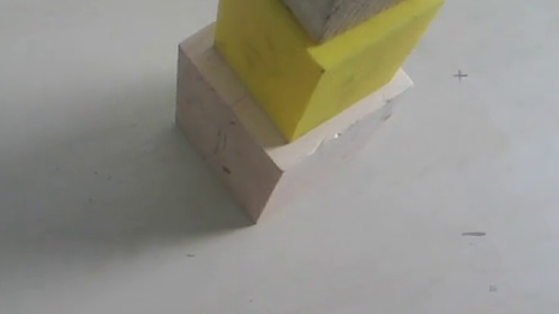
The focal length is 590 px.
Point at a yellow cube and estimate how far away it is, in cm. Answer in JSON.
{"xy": [302, 82], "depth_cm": 21.8}
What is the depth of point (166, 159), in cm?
33.4
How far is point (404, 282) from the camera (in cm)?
32.6
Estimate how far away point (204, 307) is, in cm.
30.8
